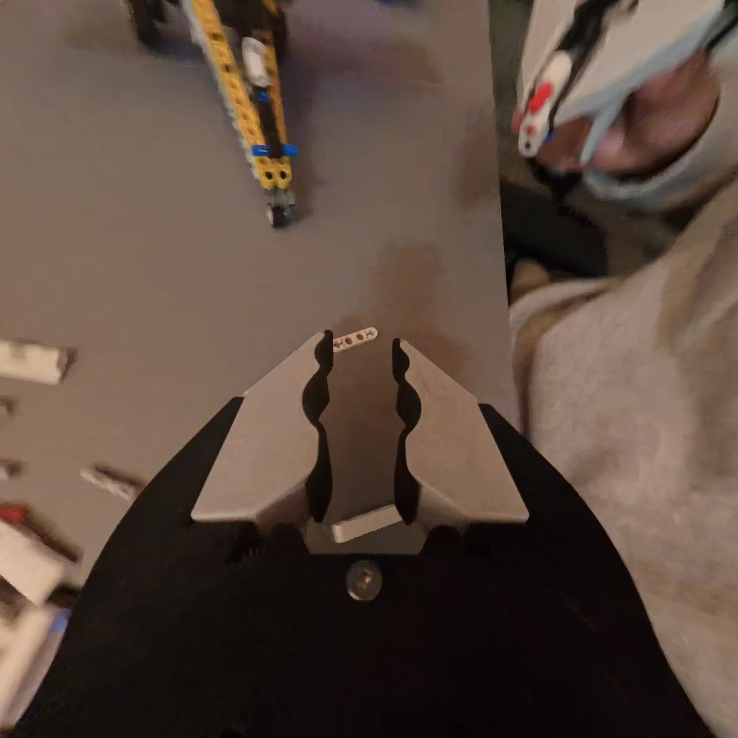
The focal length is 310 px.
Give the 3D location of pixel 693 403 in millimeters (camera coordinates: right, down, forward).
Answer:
(166, 18, 159)

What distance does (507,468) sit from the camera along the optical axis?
0.073 m

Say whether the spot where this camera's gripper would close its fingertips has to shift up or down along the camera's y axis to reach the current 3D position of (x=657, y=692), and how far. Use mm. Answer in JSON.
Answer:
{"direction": "down", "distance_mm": 59}

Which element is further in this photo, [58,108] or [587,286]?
[587,286]

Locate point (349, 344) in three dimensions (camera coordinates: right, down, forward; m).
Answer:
(-0.012, -0.015, 0.191)

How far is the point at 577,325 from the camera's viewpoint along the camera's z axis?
0.704 feet

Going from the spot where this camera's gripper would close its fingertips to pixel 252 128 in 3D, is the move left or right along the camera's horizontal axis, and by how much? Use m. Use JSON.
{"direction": "left", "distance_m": 0.063}

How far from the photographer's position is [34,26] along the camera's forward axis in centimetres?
20.1

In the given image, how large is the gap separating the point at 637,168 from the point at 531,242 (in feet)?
0.489

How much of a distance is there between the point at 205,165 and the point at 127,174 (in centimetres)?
4.5

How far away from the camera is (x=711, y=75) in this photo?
17.0 centimetres

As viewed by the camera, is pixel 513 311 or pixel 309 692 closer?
pixel 309 692

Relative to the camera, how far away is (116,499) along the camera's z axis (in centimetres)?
13.9

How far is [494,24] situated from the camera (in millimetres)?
1409

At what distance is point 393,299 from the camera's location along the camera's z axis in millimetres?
213

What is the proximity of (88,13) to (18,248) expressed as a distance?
0.195m

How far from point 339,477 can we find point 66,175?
9.13 inches

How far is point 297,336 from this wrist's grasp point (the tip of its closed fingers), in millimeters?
54

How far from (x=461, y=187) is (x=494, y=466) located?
269mm

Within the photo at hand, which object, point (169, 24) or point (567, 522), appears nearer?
point (567, 522)

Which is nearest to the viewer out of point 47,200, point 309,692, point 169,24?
point 309,692

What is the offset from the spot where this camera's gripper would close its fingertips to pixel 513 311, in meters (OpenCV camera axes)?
(0.118, -0.033, 0.101)

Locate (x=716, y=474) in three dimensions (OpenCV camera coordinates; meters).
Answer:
(0.164, 0.050, 0.146)

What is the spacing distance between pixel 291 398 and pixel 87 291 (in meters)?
0.149

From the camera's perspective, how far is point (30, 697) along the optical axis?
0.115 meters

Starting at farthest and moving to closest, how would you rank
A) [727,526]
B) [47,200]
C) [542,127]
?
[47,200]
[727,526]
[542,127]

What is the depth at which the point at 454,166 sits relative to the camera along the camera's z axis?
27.4cm
